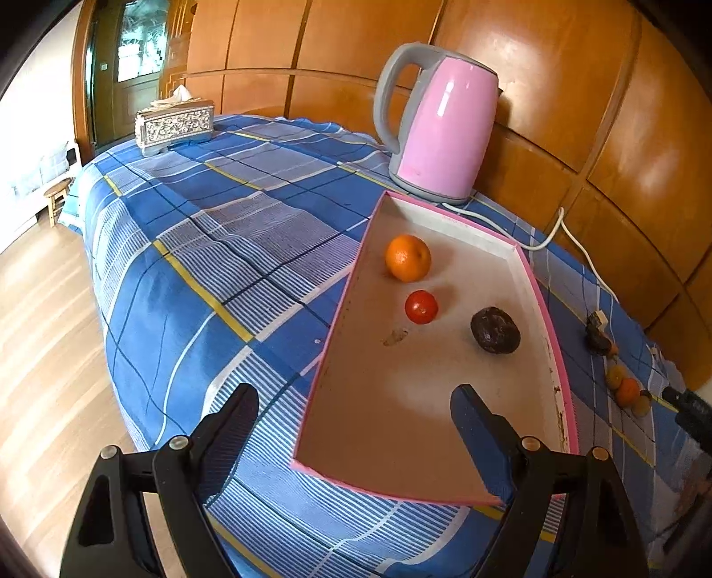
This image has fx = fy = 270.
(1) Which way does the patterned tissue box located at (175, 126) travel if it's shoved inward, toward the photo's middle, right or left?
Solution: right
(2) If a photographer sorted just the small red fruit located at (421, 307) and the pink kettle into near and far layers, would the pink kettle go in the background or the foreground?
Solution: the background
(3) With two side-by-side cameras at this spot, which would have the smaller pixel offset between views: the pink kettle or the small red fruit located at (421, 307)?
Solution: the pink kettle
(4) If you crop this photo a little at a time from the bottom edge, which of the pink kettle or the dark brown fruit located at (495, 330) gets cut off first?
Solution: the dark brown fruit
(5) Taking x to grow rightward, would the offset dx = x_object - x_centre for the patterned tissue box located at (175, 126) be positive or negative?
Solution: negative
